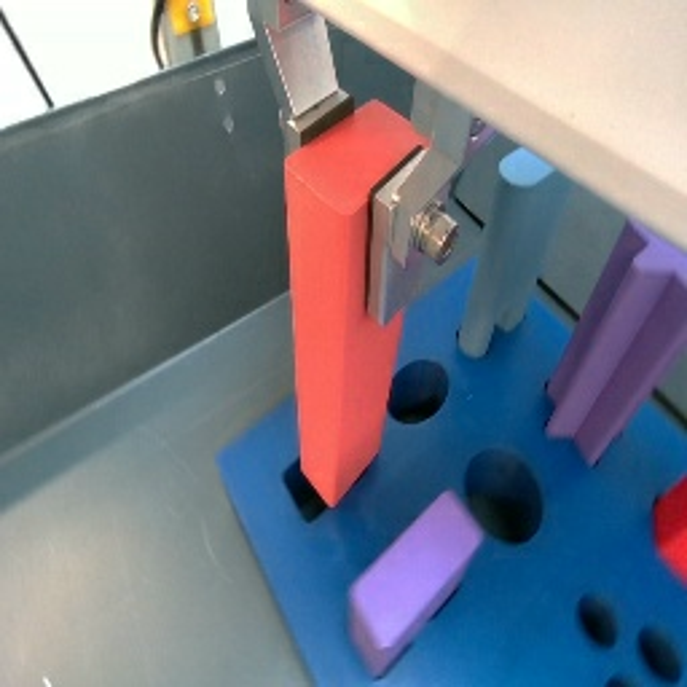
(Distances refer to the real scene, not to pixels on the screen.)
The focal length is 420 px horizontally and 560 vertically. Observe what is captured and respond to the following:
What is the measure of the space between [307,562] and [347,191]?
155mm

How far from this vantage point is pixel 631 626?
0.648 ft

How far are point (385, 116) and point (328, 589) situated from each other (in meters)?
0.166

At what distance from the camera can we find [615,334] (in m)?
0.192

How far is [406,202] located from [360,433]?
0.107 meters

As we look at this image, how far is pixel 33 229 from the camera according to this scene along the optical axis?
262 millimetres

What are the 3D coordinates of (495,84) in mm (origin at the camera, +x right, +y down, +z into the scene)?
(27, -33, 70)

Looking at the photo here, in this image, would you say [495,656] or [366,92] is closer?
[495,656]

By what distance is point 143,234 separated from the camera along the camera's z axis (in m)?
0.297

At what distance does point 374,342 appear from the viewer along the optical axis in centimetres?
15.7

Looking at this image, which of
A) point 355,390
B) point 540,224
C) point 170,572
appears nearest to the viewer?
point 355,390

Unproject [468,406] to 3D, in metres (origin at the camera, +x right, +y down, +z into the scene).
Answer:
(0.082, 0.029, 0.258)

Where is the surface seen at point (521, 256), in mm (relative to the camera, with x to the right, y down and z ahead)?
(104, -37, 233)

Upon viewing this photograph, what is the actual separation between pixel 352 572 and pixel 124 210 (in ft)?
0.756

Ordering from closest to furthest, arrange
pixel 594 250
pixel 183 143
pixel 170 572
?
pixel 170 572 < pixel 183 143 < pixel 594 250

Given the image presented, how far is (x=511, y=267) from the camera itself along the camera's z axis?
232 millimetres

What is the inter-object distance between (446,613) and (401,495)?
0.049 meters

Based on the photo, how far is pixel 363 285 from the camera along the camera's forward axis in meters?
0.131

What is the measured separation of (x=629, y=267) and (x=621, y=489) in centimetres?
10.0

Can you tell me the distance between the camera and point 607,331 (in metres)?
0.192

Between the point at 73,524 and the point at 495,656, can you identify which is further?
the point at 73,524

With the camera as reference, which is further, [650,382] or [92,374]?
[92,374]

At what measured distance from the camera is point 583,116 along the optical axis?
0.205ft
